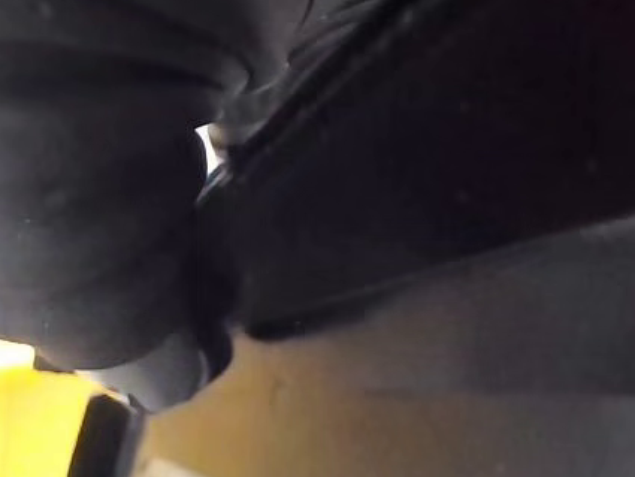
Out of pixel (x=69, y=169) and pixel (x=338, y=320), which one is the farther away?
=> pixel (x=338, y=320)
Which is further off, pixel (x=51, y=231) or pixel (x=375, y=99)?
=> pixel (x=375, y=99)
how much behind pixel (x=472, y=310) is pixel (x=313, y=102)
=> about 2.9 centimeters
